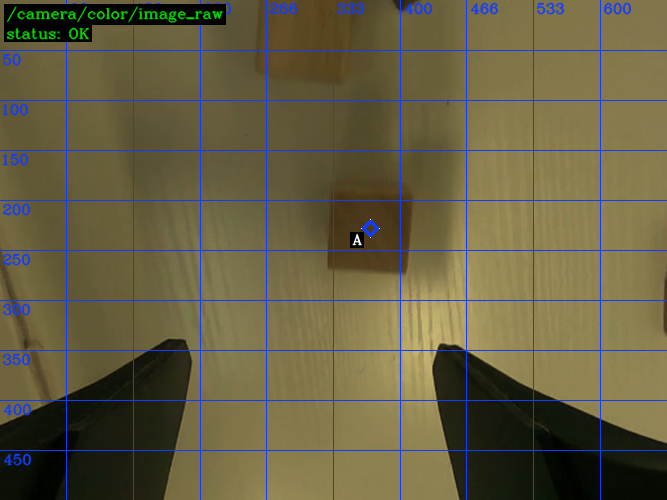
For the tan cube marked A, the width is 3 cm.
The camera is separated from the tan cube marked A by 19 cm.
